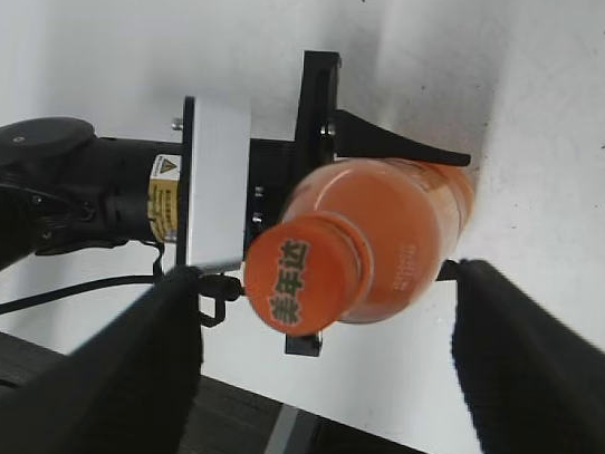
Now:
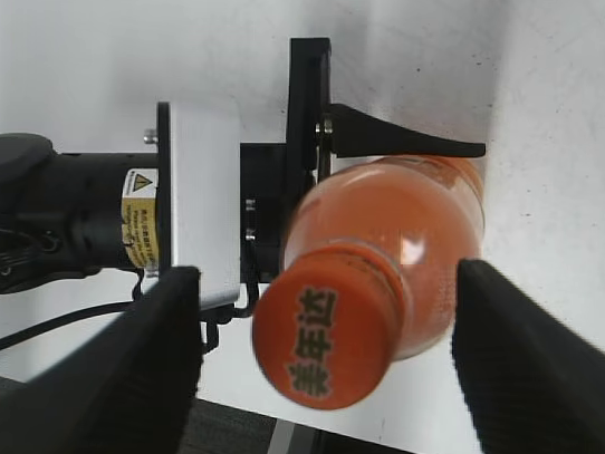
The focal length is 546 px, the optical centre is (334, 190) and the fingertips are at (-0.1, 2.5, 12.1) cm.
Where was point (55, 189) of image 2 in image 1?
[93, 166]
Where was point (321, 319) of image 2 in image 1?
[296, 264]
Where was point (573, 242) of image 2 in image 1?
[554, 255]
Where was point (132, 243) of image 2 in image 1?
[155, 218]
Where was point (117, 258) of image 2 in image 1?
[142, 230]
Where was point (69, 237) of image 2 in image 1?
[103, 208]
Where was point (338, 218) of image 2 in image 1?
[324, 196]
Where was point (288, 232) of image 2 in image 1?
[286, 210]
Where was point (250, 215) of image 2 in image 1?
[258, 201]
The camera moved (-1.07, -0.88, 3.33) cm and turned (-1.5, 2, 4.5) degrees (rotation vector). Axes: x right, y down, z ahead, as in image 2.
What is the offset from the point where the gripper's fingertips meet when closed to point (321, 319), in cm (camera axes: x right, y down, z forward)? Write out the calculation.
Match in image 1: (296, 264)
Lens distortion: small
Corrected for the turn = (296, 264) rotated by (1.5, -2, -4.5) degrees = (282, 253)
Shift in y = 253 − 319 = -66 px
Pixels from centre = 253 − 190 = 63 px
Depth = (focal length × move down − pixels from centre × move ahead) ÷ shift = (546 × (-0.88) − 63 × 3.33) ÷ (-66) = (-480.48 − 209.79) ÷ (-66) = -690.27 ÷ (-66) = 10.5 cm
Right of the camera = (x − centre x) × depth ÷ focal length = (321 − 334) × 10.5 ÷ 546 = -0.2 cm
Down from the camera = (y − centre y) × depth ÷ focal length = (319 − 190) × 10.5 ÷ 546 = 2.5 cm
From the fingertips = (right, down, depth) − fingertips = (-0.2, 2.5, 10.5) − (-0.1, 2.5, 12.1) = (-0.1, 0.0, -1.6) cm
Between the fingers? yes
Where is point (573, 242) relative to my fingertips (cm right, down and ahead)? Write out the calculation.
Match in image 1: (554, 255)
Lens distortion: small
Corrected for the turn = (554, 255) rotated by (1.5, -2, -4.5) degrees = (535, 223)
Shift in x = 535 − 573 = -38 px
Pixels from centre = 535 − 334 = 201 px
Depth = (focal length × move right − pixels from centre × move ahead) ÷ shift = (546 × (-1.07) − 201 × 3.33) ÷ (-38) = (-584.22 − 669.33) ÷ (-38) = -1253.55 ÷ (-38) = 33.0 cm
Right of the camera = (x − centre x) × depth ÷ focal length = (573 − 334) × 33.0 ÷ 546 = 14.4 cm
Down from the camera = (y − centre y) × depth ÷ focal length = (242 − 190) × 33.0 ÷ 546 = 3.1 cm
From the fingertips = (right, down, depth) − fingertips = (14.4, 3.1, 33.0) − (-0.1, 2.5, 12.1) = (14.5, 0.6, 20.9) cm
Between the fingers? no
